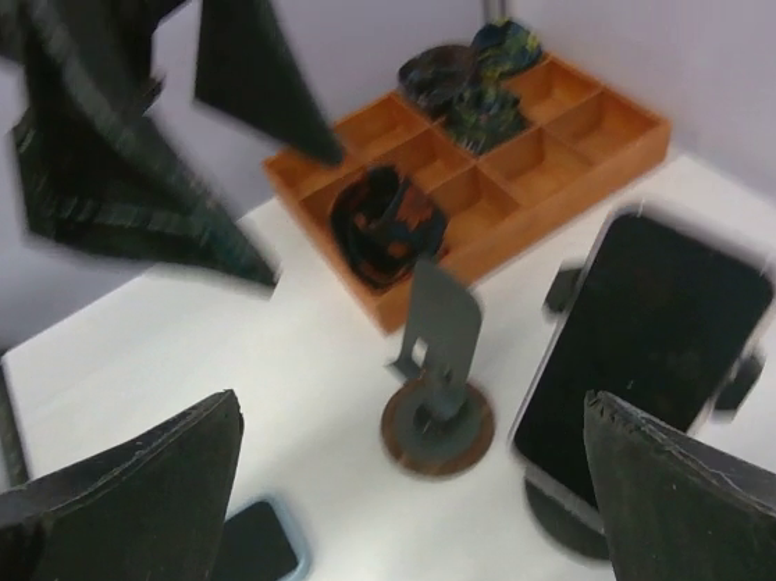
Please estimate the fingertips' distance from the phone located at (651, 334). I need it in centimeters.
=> 14.8 cm
